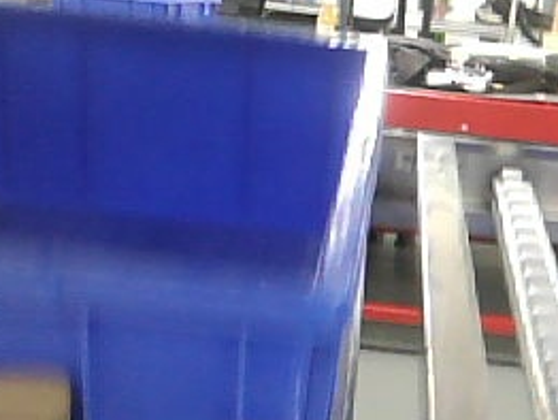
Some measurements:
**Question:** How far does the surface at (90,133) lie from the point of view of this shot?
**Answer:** 84.9cm

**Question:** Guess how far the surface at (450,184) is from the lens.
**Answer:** 97.3cm

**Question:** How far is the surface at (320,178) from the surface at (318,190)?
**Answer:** 1.1cm

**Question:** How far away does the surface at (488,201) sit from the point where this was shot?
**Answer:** 99.8cm

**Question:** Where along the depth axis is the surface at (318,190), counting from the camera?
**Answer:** 84.3cm

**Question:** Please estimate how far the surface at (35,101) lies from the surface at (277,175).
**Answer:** 20.2cm

